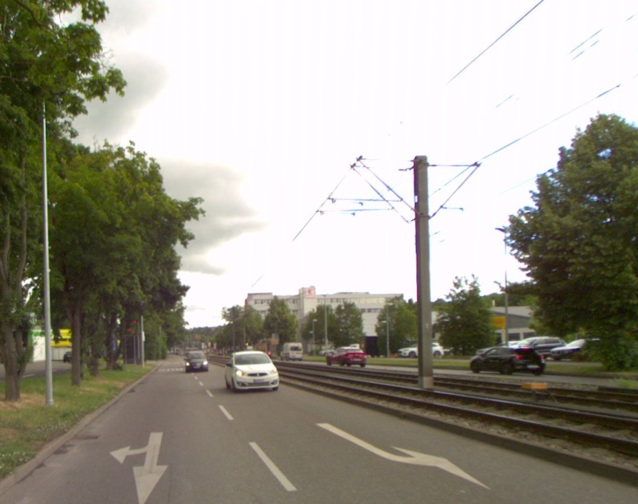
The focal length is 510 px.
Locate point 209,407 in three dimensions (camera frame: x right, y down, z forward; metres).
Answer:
(-3.27, 4.58, 14.52)

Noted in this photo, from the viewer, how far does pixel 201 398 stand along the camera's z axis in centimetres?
1731

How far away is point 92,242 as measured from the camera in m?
16.6

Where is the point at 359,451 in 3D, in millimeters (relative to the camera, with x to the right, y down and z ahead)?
(610, 3170, 8178)

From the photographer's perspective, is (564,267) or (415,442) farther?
(564,267)

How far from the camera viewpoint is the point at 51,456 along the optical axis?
685 centimetres

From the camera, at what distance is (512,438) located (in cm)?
890

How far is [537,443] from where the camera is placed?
841 cm

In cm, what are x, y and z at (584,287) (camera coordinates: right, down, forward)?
(1123, 199, 2734)

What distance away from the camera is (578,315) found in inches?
1122

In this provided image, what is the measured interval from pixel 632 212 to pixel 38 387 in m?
24.8

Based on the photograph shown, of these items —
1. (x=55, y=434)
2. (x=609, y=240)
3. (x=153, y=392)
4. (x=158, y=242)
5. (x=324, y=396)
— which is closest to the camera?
(x=55, y=434)

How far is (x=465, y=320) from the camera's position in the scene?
162ft

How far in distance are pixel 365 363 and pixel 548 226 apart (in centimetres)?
1565

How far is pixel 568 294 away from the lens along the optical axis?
29131 millimetres

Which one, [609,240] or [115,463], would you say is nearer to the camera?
[115,463]

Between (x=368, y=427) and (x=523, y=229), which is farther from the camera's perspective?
(x=523, y=229)

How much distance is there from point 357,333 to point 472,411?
66266 mm

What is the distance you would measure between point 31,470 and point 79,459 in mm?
1236

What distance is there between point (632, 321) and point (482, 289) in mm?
22736

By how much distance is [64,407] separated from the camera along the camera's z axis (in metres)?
12.0

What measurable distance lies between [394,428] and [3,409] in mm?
8908

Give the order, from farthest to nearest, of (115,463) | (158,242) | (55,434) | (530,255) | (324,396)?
1. (530,255)
2. (158,242)
3. (324,396)
4. (55,434)
5. (115,463)
